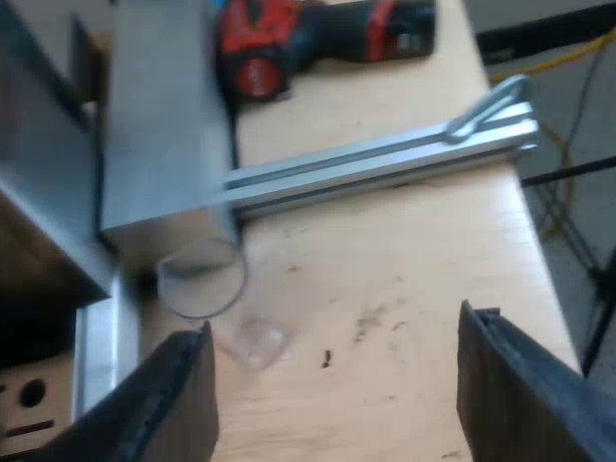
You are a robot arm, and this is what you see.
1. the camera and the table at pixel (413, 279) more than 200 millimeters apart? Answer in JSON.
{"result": true}
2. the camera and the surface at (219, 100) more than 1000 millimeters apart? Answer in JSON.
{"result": false}
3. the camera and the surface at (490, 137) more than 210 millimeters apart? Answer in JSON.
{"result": true}
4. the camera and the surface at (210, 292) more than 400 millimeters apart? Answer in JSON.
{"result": true}
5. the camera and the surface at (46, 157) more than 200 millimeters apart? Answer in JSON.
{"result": true}
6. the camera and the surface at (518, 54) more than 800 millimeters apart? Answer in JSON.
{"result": true}
